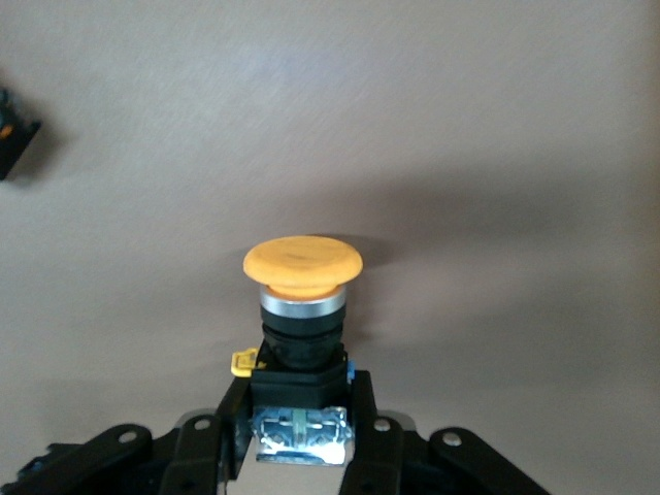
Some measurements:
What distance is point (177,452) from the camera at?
The camera is 10.3 cm from point (177,452).
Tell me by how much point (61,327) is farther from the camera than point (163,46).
3.4 cm behind.
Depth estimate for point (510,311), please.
Roughly 16.2 cm from the viewpoint.
